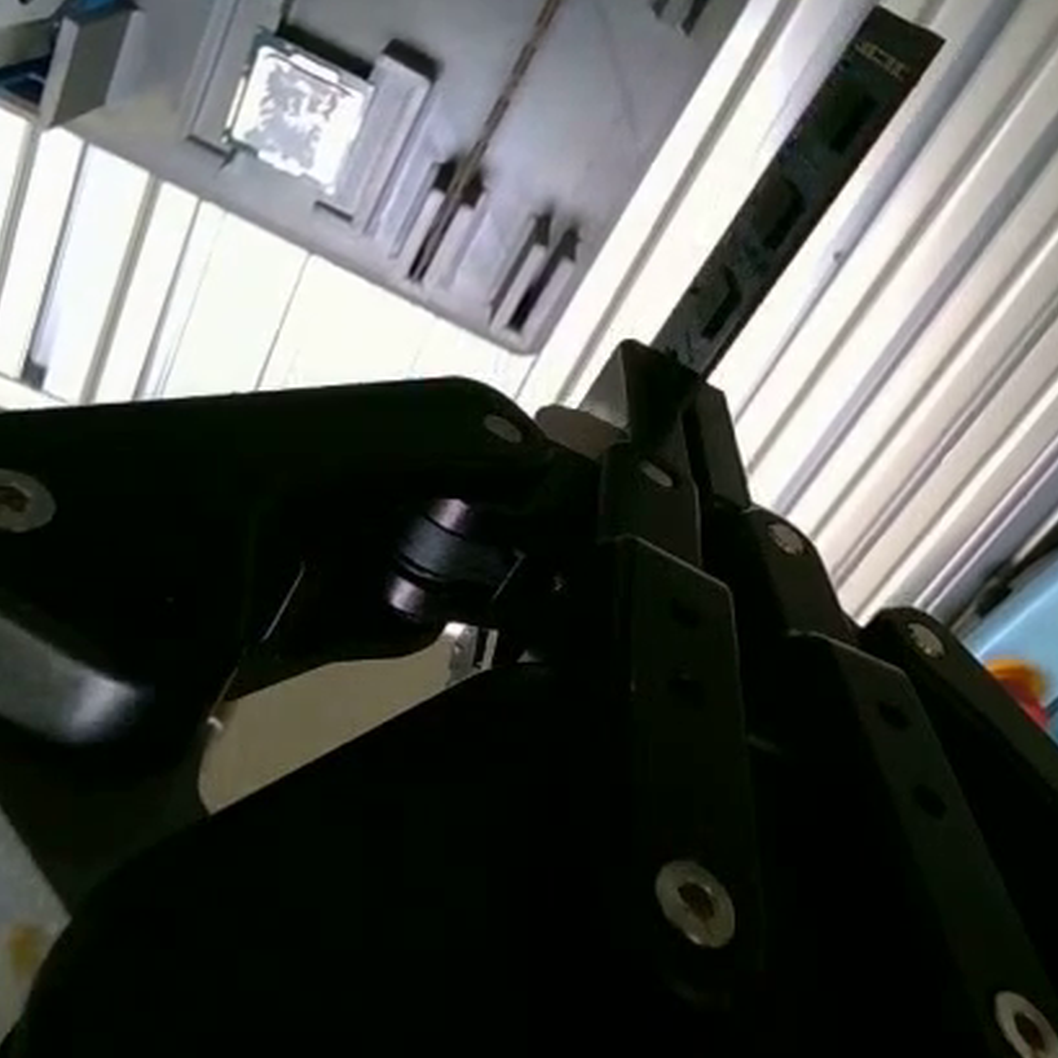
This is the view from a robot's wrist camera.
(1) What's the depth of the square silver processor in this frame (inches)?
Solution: 12 inches
